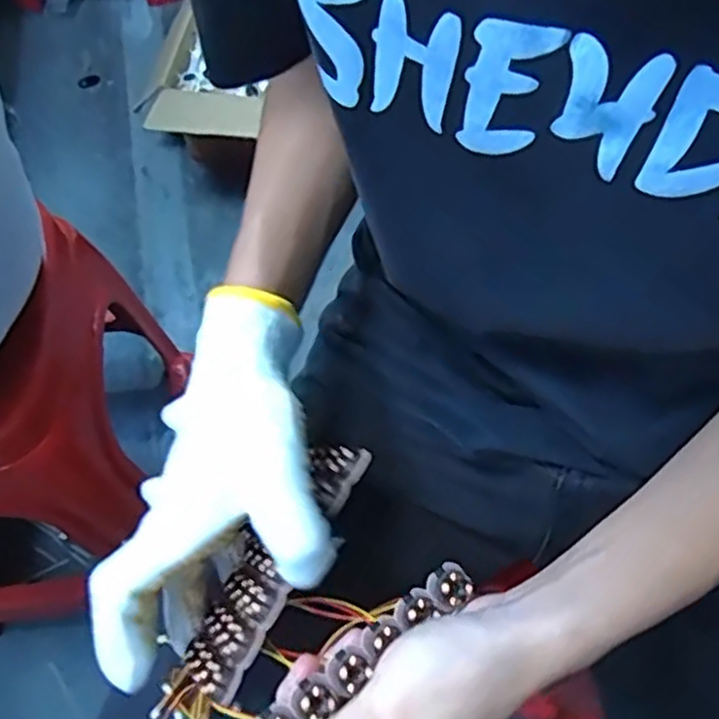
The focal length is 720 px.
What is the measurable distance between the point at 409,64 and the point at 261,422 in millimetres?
163

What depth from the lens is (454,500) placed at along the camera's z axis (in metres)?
0.395

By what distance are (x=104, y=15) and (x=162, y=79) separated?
451 millimetres

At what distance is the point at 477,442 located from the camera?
38.7cm

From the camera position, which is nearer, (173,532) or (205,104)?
(173,532)

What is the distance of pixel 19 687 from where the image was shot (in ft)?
2.884

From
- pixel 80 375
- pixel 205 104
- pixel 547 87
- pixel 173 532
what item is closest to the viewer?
pixel 547 87

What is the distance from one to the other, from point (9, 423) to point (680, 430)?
1.591 feet

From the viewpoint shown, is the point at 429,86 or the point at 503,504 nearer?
the point at 429,86

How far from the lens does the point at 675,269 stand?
296 mm

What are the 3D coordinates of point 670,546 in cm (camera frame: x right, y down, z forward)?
(12.6, 7.6, 29.2)

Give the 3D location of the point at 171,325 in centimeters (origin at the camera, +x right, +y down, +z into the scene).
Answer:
(-29.4, -5.1, 113.0)

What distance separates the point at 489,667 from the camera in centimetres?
27.5

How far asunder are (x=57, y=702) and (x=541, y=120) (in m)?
0.909

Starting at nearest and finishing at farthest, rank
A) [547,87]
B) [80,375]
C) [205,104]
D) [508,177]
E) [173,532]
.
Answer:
1. [547,87]
2. [508,177]
3. [173,532]
4. [80,375]
5. [205,104]

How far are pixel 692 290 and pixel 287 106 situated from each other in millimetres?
231

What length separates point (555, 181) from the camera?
0.956 ft

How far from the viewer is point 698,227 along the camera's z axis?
27.8 centimetres

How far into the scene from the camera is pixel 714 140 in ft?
0.838

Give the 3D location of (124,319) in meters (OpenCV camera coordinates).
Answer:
(-0.314, -0.053, 0.966)

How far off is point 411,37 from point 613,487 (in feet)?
0.789

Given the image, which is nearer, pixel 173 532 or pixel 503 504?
pixel 173 532

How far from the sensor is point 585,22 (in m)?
0.247
